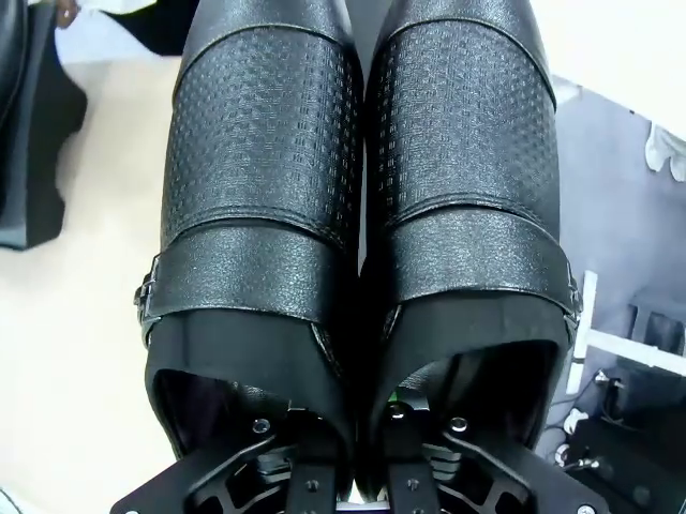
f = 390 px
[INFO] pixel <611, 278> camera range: 124.3 cm
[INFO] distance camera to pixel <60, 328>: 35.4 cm
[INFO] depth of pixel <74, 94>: 32.0 cm
